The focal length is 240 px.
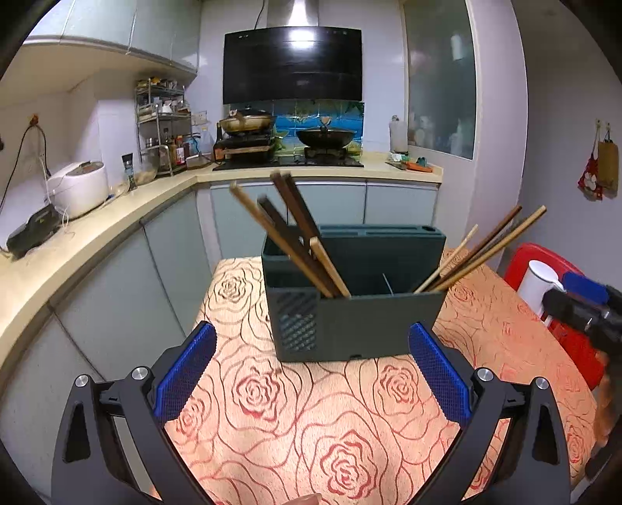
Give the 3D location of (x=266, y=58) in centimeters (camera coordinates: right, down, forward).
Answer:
(-25.9, -118.6, 104.1)

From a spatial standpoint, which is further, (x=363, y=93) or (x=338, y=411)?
(x=363, y=93)

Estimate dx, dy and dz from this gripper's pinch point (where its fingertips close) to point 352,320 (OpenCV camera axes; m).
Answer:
(0.046, 0.034, 0.127)

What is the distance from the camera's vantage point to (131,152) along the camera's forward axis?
906 millimetres

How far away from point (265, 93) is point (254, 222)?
2.657 ft

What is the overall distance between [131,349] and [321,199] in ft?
3.181

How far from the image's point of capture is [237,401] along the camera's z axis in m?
0.243

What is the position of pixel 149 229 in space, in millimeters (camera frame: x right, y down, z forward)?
(-548, -98, 682)

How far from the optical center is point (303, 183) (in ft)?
3.414

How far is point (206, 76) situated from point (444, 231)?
5.707 ft

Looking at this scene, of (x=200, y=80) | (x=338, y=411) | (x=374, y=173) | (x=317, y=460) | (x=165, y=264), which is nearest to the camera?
(x=317, y=460)

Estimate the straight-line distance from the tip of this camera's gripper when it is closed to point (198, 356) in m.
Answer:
0.064

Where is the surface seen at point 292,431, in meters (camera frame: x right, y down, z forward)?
(-0.020, 0.190, 0.213)

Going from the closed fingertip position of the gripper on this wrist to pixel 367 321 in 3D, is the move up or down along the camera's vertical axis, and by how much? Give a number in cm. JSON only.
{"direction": "down", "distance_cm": 3.7}

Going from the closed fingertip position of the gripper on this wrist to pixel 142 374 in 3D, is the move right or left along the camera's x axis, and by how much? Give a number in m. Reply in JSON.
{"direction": "left", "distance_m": 0.059}

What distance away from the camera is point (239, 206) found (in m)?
1.084

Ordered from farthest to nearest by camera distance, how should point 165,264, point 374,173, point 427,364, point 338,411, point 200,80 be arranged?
point 200,80, point 374,173, point 165,264, point 338,411, point 427,364

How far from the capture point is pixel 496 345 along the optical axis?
0.289m

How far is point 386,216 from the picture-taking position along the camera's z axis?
3.680ft

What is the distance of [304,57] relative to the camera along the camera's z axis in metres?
1.049

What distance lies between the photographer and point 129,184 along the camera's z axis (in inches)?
33.29

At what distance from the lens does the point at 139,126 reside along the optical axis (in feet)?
2.989

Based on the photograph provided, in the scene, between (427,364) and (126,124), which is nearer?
(427,364)

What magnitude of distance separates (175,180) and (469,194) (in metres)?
1.287

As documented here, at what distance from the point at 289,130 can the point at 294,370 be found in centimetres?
148.3

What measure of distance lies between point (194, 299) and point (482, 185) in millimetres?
1374

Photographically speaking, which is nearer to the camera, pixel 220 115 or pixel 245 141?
pixel 245 141
